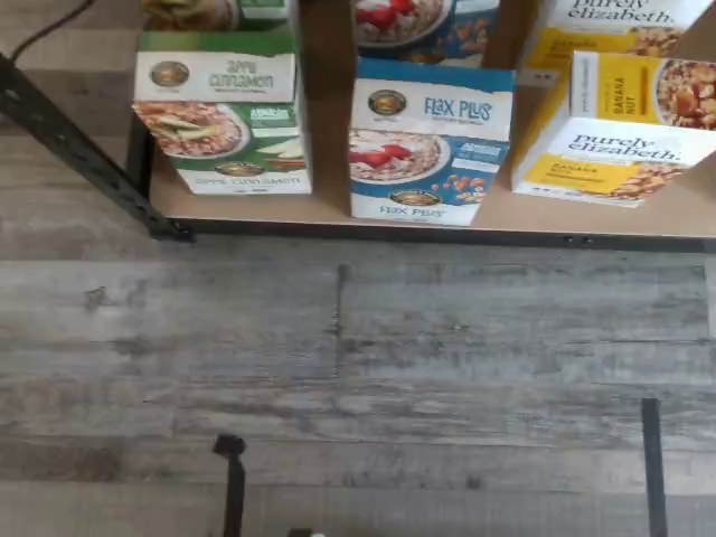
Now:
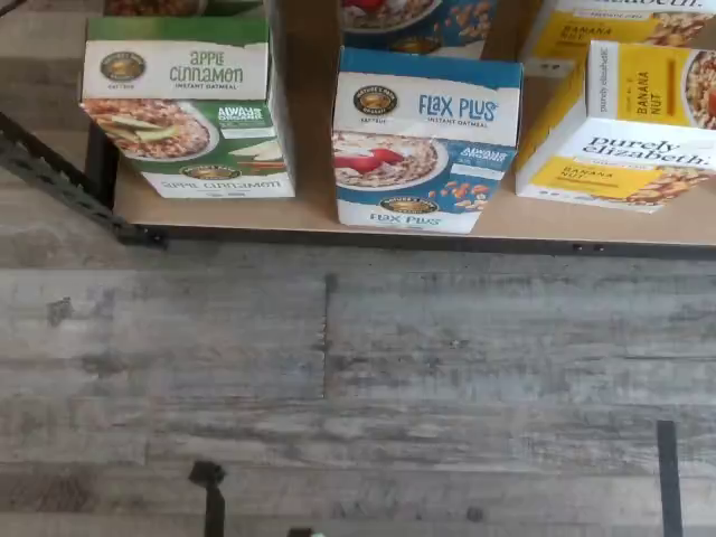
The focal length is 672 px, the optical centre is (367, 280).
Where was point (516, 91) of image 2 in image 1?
[509, 94]
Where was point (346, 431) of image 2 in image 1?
[356, 407]
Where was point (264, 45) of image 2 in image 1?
[291, 55]
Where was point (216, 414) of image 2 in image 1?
[238, 392]
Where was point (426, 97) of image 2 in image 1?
[431, 100]
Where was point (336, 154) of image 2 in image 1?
[352, 150]
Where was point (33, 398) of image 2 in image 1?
[70, 378]
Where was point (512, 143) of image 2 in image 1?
[505, 139]
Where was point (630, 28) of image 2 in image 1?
[613, 42]
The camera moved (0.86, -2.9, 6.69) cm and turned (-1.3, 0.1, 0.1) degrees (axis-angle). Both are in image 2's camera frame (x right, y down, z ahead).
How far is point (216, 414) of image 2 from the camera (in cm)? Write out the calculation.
In image 1: (238, 392)
Lens distortion: small
Corrected for the turn = (238, 392) rotated by (1.3, -0.1, -0.1) degrees = (237, 377)
Disparity in y = 377 − 414 = -37 px
Pixels from centre = 377 − 280 = 97 px
Depth = (focal length × move down − pixels from centre × move ahead) / disparity = (672 × (-2.9) − 97 × 6.69) / (-37) = (-1948.8 − 648.93) / (-37) = -2597.73 / (-37) = 70.2 cm
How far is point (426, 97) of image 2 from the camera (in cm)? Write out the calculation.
In image 1: (431, 100)
Lens distortion: small
Corrected for the turn = (431, 100) rotated by (1.3, -0.1, -0.1) degrees = (430, 83)
Disparity in y = 83 − 97 = -14 px
Pixels from centre = 83 − 280 = -197 px
Depth = (focal length × move down − pixels from centre × move ahead) / disparity = (672 × (-2.9) − (-197) × 6.69) / (-14) = (-1948.8 − (-1317.93)) / (-14) = -630.87 / (-14) = 45.1 cm
